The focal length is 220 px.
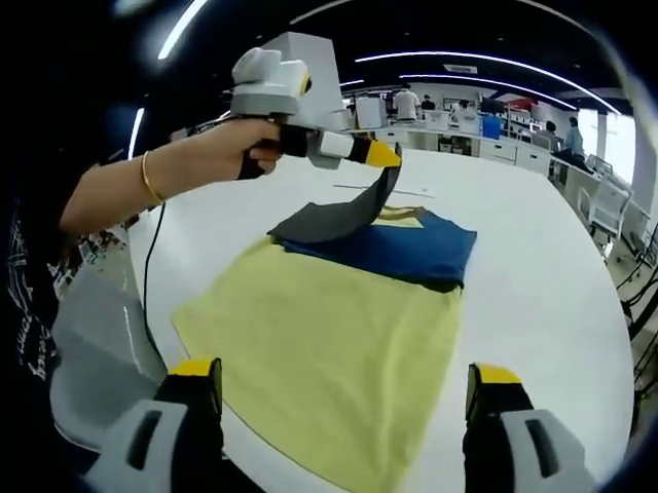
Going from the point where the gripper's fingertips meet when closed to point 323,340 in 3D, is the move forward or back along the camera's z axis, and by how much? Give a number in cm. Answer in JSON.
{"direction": "forward", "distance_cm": 8.8}

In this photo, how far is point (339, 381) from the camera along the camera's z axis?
0.581 ft

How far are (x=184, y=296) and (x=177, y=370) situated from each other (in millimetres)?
309

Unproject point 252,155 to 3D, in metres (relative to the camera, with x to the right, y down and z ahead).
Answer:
(-0.082, -0.101, 0.177)

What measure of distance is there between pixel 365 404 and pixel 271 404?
0.087 meters

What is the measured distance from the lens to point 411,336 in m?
0.200

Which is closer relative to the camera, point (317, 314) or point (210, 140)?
point (210, 140)

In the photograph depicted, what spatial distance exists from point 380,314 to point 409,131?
243.7cm

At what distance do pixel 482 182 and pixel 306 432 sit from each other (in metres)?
0.686

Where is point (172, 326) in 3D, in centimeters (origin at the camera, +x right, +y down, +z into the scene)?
(-26.5, 10.3, 25.9)

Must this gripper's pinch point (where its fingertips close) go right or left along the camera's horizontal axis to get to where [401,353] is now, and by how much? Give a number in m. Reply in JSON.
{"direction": "right", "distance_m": 0.049}

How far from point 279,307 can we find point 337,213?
22.9 centimetres

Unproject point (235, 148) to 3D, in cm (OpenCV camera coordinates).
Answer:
(-9.0, -9.9, 15.6)

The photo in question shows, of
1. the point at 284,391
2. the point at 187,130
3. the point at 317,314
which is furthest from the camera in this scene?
the point at 187,130

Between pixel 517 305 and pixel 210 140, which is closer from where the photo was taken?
pixel 210 140

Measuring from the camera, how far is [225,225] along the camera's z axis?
50.3 cm

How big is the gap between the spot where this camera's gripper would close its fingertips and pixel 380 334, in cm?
8.9

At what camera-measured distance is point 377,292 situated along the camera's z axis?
25.4 centimetres

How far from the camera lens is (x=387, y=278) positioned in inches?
10.50

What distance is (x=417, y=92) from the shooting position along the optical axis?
4406mm

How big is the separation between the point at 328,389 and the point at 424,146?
2.987 metres

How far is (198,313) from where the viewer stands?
272mm

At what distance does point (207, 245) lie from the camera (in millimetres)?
438

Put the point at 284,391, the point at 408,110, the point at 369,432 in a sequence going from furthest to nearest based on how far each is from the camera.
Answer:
the point at 408,110, the point at 284,391, the point at 369,432

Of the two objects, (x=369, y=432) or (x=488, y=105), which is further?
(x=488, y=105)

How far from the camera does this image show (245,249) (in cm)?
38.8

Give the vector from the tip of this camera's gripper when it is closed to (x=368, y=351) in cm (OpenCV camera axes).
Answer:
(1.8, 3.3, 6.9)
